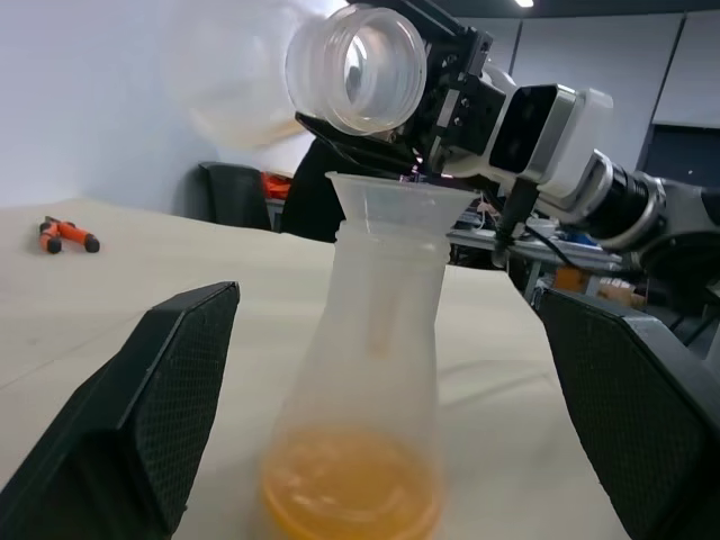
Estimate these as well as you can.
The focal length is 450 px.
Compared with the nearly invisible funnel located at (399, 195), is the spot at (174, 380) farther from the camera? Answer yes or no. no
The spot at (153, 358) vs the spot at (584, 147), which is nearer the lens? the spot at (153, 358)
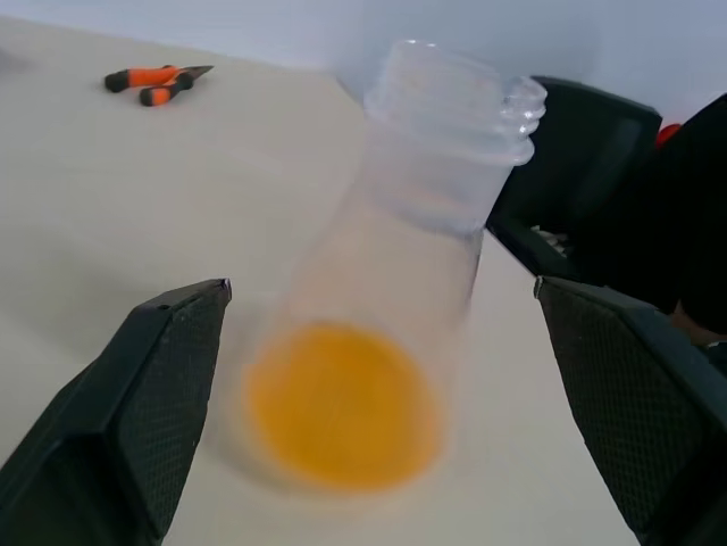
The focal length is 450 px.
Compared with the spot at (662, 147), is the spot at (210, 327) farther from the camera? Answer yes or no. no
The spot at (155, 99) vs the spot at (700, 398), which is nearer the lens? the spot at (700, 398)
